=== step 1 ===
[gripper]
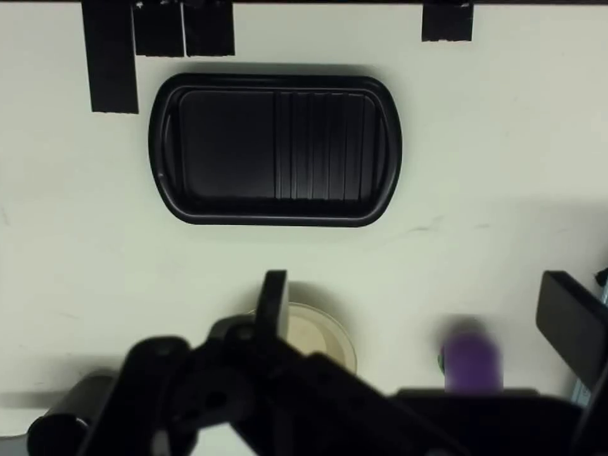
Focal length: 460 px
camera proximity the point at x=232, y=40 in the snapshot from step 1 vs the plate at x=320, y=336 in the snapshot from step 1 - the point at x=232, y=40 in the snapshot from step 1
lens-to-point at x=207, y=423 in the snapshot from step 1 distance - 0.117 m
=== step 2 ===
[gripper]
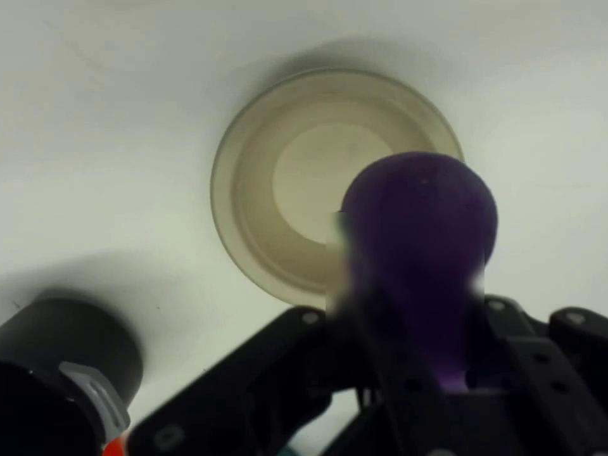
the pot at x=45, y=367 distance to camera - 0.289 m
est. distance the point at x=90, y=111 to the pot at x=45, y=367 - 0.165 m
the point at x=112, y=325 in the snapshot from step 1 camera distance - 0.578 m
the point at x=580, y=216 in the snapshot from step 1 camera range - 0.510 m
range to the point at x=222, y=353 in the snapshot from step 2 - 0.384 m
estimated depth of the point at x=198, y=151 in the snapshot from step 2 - 0.317 m
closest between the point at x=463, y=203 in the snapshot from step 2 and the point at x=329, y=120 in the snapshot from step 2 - the point at x=463, y=203 in the snapshot from step 2
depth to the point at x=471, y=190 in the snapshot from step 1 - 0.508 m
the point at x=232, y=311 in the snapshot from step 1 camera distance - 0.563 m
